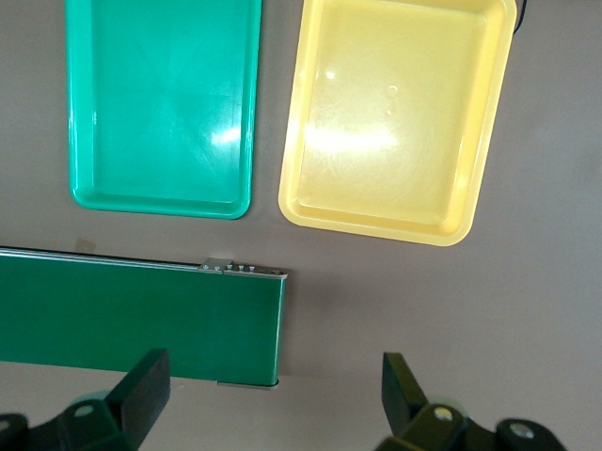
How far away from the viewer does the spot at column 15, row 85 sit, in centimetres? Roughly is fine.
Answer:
approx. 51 centimetres
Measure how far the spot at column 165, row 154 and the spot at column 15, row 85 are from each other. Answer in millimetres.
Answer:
approx. 229 millimetres
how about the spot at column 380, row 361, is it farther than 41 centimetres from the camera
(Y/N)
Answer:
Y
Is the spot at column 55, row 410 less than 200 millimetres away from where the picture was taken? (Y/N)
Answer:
N
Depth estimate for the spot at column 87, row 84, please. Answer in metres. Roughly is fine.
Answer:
approx. 0.50 metres
